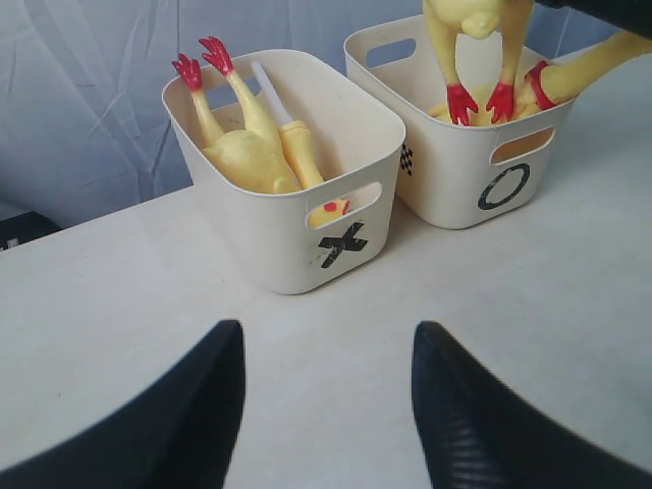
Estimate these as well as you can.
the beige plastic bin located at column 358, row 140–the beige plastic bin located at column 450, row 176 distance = 11.0 centimetres
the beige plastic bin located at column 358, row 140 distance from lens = 55.3 centimetres
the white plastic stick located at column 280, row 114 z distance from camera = 56.6 centimetres
